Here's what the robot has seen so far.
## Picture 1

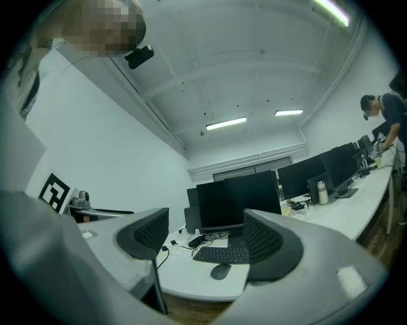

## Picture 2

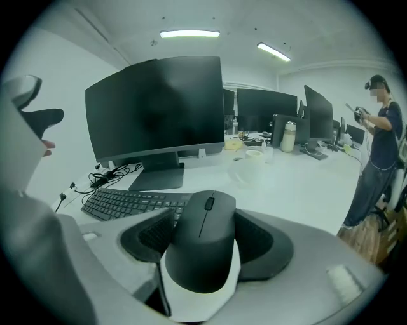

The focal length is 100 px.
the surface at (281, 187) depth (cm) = 28
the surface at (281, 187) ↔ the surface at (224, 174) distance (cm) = 22
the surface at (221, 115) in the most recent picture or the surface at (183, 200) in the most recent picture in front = surface at (183, 200) in the most recent picture
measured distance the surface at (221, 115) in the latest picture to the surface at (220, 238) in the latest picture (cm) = 32
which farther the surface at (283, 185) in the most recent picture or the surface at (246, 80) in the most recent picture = surface at (246, 80) in the most recent picture
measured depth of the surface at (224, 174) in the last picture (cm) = 38
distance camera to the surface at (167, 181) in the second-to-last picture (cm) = 208
